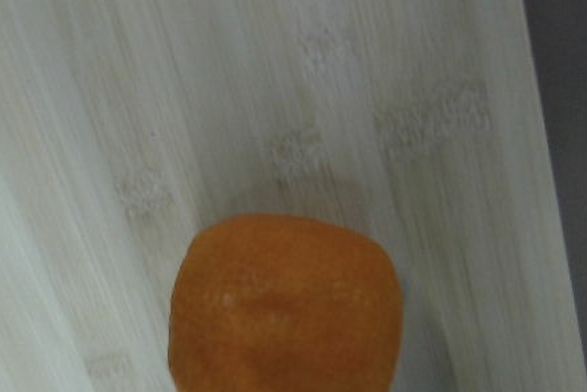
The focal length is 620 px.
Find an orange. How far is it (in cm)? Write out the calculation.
Position in the image: (286, 310)
Edge pixels: (171, 319), (398, 344)
Apparent size = √((398 − 171)² + (344 − 319)²) = 228 px
Physical size ≈ 6.7 cm
Distance from the camera = focal length × physical size ÷ apparent size = 620 × 6.7 ÷ 228 = 18.2 cm
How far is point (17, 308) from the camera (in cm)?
24.2
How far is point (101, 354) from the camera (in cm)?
24.6
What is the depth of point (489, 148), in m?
0.21
